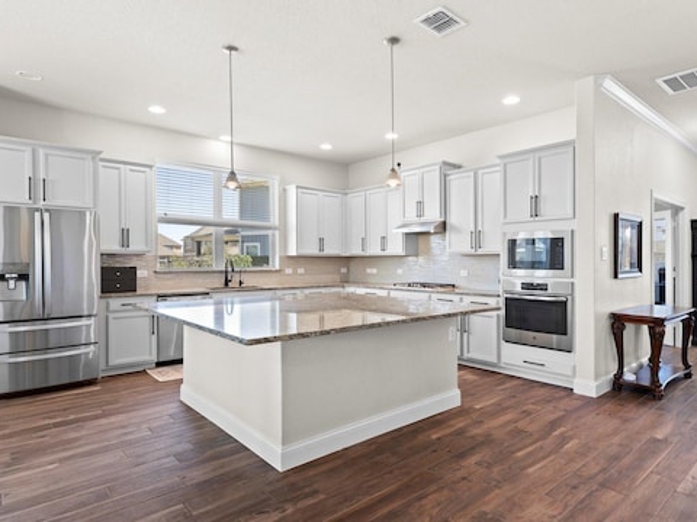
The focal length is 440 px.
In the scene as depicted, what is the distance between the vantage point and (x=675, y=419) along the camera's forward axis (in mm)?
3342

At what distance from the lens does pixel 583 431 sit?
3.16 m

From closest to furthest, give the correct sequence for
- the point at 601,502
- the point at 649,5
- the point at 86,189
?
1. the point at 601,502
2. the point at 649,5
3. the point at 86,189

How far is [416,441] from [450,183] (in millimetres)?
3569

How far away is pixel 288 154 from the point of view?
707 cm

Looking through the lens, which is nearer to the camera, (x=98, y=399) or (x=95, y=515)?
(x=95, y=515)

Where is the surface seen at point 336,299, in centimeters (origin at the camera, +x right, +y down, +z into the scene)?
(-11, 35, 406)

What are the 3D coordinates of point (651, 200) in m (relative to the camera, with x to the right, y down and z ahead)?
(3.47, -0.69, 4.92)

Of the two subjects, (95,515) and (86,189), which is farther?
(86,189)

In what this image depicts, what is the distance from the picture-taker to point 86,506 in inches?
91.9

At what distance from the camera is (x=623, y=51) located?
346 centimetres

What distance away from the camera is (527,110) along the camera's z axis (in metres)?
4.96

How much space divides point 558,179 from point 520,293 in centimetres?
123

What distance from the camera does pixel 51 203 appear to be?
4.53 metres

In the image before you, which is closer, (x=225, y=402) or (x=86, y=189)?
(x=225, y=402)

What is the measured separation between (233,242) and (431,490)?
192 inches

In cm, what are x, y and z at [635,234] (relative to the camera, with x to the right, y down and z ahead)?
(303, -28, 455)

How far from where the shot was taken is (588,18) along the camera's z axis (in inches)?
118

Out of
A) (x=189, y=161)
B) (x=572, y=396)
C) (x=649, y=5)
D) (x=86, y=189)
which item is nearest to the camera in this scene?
(x=649, y=5)

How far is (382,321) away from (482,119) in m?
3.64

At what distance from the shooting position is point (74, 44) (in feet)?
11.6

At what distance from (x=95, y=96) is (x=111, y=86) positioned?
1.39 feet

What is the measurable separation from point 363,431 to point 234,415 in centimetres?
94
